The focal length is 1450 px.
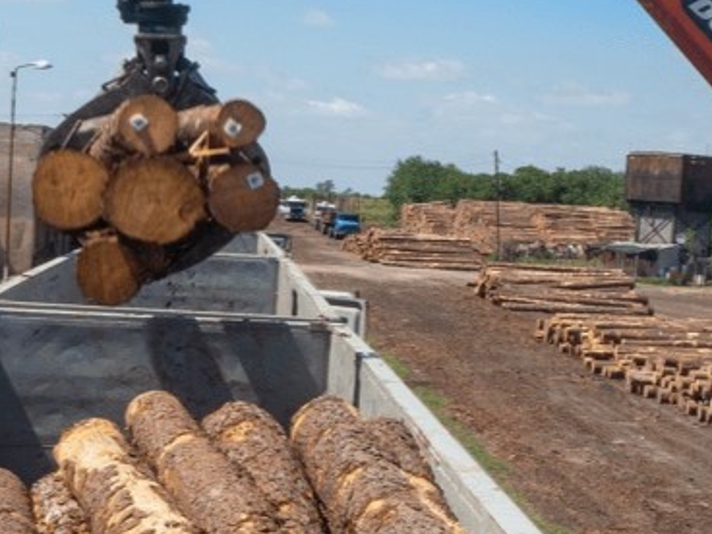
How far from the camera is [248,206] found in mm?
9001

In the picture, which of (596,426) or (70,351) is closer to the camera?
(70,351)

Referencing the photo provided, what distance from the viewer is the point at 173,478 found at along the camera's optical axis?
7495mm

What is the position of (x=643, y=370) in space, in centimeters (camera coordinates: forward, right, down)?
(2132, 423, 153)

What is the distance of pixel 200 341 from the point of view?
34.1ft

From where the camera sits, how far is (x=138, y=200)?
8970 mm

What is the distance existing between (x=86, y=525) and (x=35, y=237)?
104ft

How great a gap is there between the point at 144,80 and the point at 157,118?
39 cm

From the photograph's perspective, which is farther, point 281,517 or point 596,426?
point 596,426

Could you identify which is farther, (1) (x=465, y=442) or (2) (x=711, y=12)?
(1) (x=465, y=442)

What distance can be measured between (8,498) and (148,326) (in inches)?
116

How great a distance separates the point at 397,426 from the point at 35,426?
353 centimetres

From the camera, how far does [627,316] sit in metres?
27.8

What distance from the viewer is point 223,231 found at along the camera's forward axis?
9.36 metres

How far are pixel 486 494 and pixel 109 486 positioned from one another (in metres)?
1.86

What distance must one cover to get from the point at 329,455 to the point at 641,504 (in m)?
7.01

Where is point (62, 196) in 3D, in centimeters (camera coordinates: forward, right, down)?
(902, -181, -43)

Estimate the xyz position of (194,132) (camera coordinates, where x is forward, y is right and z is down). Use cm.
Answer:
(902, -100, -83)

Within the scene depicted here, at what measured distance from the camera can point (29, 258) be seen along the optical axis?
127 ft

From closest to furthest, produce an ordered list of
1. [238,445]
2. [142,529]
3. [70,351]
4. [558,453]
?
[142,529] → [238,445] → [70,351] → [558,453]

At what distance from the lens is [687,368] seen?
2010 cm

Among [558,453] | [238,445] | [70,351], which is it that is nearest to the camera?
[238,445]

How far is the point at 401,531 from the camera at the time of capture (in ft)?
20.1
